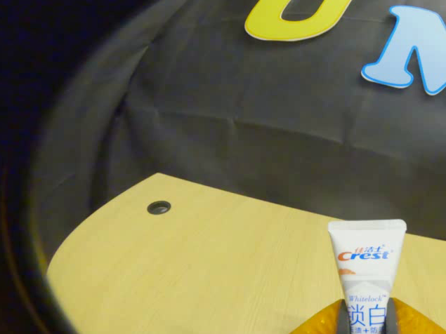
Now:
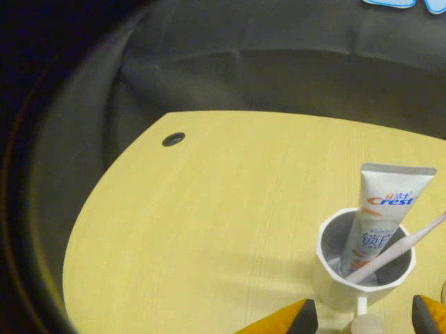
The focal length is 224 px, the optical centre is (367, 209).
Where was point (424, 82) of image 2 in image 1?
[415, 178]
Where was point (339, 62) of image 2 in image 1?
[333, 154]
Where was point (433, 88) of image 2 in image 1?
[423, 184]
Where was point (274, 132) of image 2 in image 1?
[260, 223]
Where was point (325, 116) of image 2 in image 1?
[313, 210]
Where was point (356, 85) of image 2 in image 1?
[347, 180]
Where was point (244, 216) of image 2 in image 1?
[221, 316]
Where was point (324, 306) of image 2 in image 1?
out of view
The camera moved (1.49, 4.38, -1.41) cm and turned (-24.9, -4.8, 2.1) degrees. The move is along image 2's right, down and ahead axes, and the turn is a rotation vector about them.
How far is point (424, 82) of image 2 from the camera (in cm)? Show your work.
Match in image 1: (415, 178)
Lens distortion: too large to triangulate
Estimated depth ≈ 46.6 cm
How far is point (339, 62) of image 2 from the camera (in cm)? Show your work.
Match in image 1: (333, 154)
Lens distortion: too large to triangulate
Estimated depth ≈ 42.4 cm
